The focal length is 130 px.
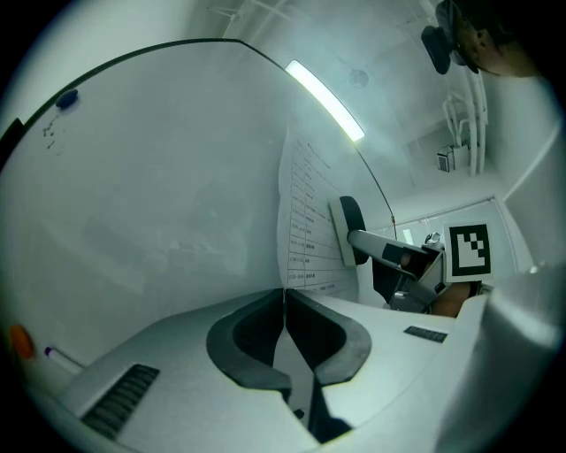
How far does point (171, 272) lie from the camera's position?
7.8 centimetres

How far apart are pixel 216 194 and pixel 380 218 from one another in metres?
0.597

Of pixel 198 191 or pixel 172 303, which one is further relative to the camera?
pixel 198 191

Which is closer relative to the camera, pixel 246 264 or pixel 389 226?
pixel 246 264

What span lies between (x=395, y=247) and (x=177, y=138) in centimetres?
25.4

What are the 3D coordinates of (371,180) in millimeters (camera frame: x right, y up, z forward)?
(413, 208, 523)

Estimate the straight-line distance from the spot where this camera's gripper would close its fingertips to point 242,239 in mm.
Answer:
60

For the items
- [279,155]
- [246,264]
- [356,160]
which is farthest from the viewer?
[356,160]

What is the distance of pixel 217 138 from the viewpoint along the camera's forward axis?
11.8 centimetres

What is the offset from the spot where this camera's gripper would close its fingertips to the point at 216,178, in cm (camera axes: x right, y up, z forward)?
(-6.7, 9.7, 0.2)

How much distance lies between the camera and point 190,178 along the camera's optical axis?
0.098 meters

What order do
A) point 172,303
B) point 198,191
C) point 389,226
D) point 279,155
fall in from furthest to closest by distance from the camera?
1. point 389,226
2. point 279,155
3. point 198,191
4. point 172,303

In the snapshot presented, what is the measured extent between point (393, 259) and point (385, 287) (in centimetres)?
6.2

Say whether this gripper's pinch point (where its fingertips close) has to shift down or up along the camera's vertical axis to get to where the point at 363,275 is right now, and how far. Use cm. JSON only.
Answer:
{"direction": "down", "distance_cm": 5.7}

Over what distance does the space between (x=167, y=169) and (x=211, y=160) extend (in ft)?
0.134

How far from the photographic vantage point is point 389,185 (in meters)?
1.943

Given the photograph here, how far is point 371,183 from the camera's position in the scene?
502 millimetres

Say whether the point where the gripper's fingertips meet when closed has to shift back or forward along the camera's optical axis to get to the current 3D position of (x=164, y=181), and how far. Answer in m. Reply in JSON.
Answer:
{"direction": "back", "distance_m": 0.026}

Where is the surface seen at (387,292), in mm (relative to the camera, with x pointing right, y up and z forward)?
(152, -95, 148)

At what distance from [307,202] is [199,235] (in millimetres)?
134

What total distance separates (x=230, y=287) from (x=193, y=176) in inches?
3.92

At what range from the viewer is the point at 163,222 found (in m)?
0.081

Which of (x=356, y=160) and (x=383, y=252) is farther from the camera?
(x=356, y=160)

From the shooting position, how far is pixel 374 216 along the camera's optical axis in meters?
0.412

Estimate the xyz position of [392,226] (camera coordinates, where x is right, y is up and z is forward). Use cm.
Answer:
(66.0, -0.2, 66.0)

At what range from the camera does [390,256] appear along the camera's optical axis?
0.128m

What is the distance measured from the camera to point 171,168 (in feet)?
0.290
